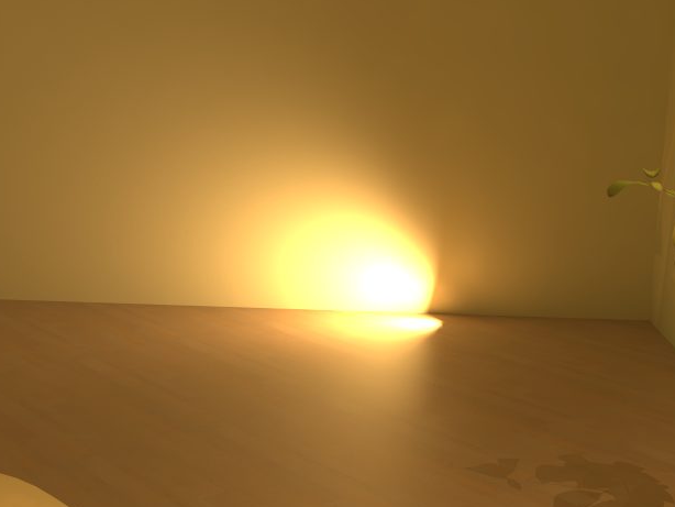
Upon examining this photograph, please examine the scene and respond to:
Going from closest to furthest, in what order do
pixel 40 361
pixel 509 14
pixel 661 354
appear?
pixel 40 361, pixel 661 354, pixel 509 14

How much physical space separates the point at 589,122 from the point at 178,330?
5.79 feet

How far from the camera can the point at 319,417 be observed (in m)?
2.77

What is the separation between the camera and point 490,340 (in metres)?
3.59

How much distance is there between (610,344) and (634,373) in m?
0.34

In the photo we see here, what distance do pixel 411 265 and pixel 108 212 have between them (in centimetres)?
126

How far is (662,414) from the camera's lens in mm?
2855

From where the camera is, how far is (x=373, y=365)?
3265 millimetres

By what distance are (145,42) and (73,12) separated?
31 cm

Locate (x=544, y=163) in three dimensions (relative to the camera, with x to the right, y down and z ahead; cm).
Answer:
(81, -35, 383)

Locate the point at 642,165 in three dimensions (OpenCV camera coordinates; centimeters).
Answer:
(118, -34, 381)

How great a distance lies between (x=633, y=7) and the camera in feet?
12.1

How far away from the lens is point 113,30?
3.84 m

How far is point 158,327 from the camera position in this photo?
3693 millimetres

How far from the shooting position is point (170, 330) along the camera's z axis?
3.65 meters

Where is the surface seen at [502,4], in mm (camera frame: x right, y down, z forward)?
(627, -942, 3730)

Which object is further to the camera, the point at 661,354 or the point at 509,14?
the point at 509,14

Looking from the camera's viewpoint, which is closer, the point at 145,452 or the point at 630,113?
the point at 145,452

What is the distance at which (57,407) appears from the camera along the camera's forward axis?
281 centimetres

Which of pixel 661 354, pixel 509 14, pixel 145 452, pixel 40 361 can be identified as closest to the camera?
pixel 145 452

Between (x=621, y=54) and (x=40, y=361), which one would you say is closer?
(x=40, y=361)

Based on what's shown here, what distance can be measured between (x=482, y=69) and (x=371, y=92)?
17.1 inches

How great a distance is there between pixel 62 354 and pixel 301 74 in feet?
4.64
